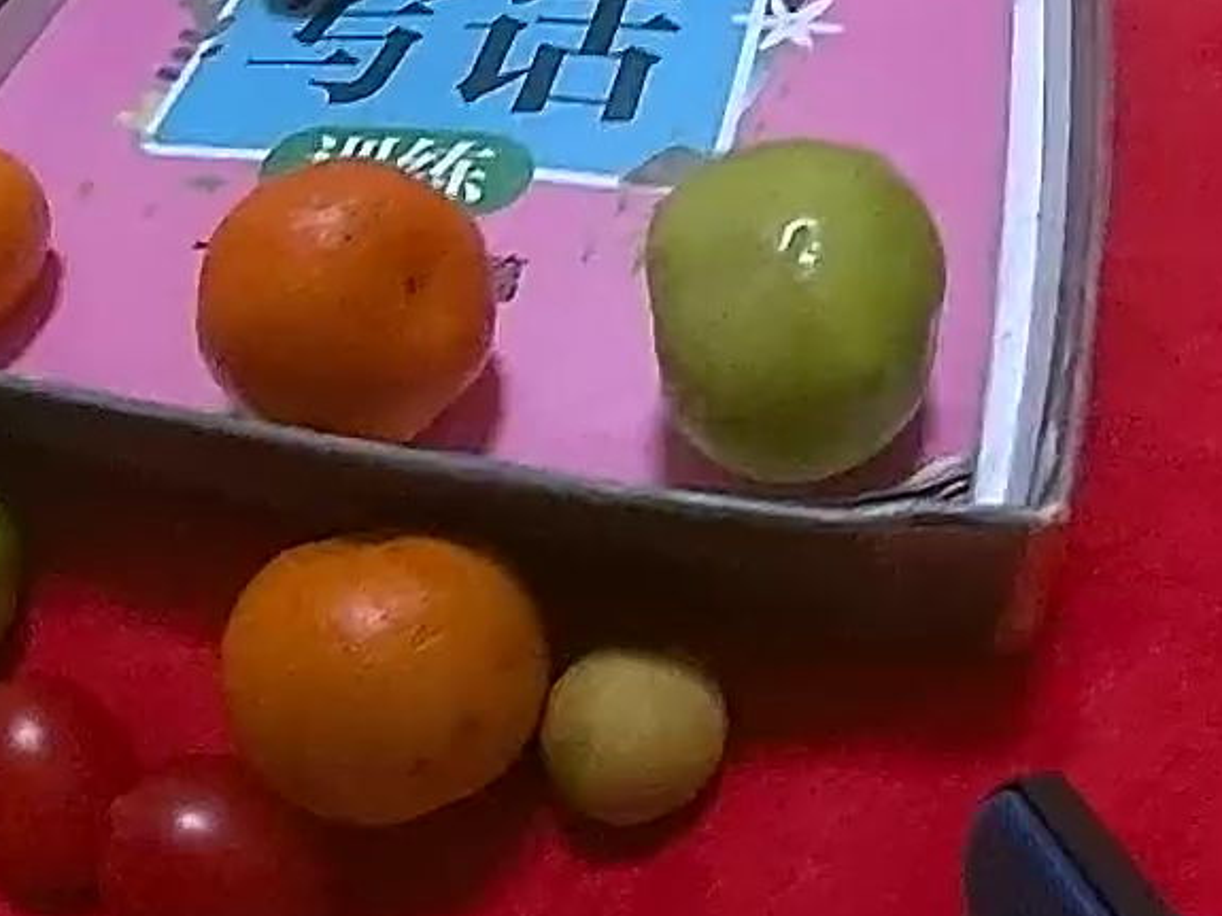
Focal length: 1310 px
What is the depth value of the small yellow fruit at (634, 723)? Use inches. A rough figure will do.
6
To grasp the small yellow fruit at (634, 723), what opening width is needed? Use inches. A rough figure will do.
1
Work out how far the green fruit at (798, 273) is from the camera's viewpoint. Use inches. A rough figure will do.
6
